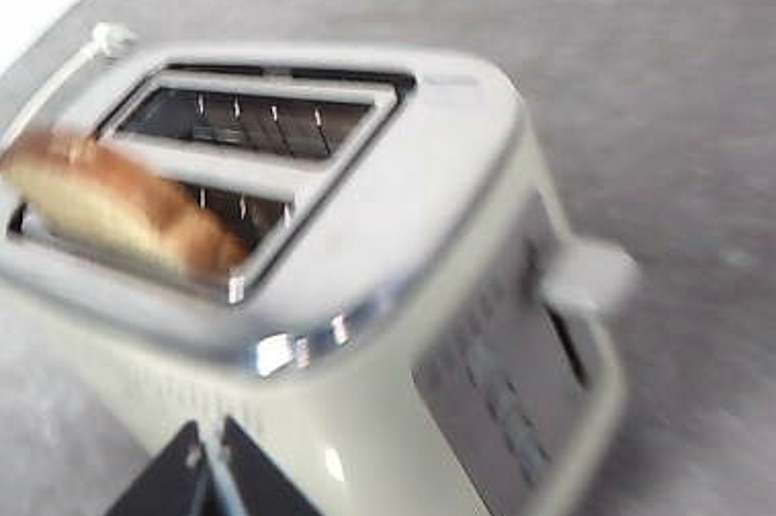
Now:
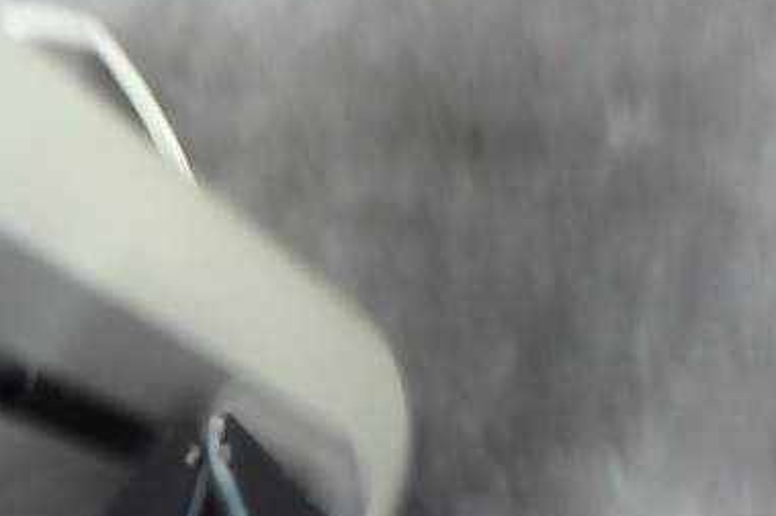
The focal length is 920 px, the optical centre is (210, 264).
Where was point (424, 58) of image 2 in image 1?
[614, 214]
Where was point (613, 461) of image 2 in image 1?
[731, 411]
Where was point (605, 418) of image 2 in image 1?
[726, 392]
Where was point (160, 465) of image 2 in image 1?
on the gripper
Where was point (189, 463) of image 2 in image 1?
on the gripper
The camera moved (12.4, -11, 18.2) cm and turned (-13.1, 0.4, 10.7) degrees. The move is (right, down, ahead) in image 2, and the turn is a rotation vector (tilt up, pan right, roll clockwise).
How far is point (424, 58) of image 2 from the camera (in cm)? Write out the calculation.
Match in image 1: (614, 214)
Lens distortion: small
With the camera's turn undone = (614, 214) rotated by (13.1, -0.4, -10.7) degrees = (589, -81)
Parallax in x = 589 - 424 = 165 px
Pixels from centre = 589 - 210 = 379 px
Depth = (focal length * move right - pixels from centre * move ahead) / parallax = (920 * 12.4 - 379 * 18.2) / 165 = (11408 - 6897.8) / 165 = 4510.2 / 165 = 27.3 cm
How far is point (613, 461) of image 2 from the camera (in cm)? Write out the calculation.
Match in image 1: (731, 411)
Lens distortion: small
With the camera's turn undone = (731, 411) rotated by (13.1, -0.4, -10.7) degrees = (722, 102)
Parallax in y = 102 - 461 = -359 px
Pixels from centre = 102 - 264 = -162 px
Depth = (focal length * move down - pixels from centre * move ahead) / parallax = (920 * (-11) - (-162) * 18.2) / (-359) = (-10120 - (-2948.4)) / (-359) = -7171.6 / (-359) = 20.0 cm
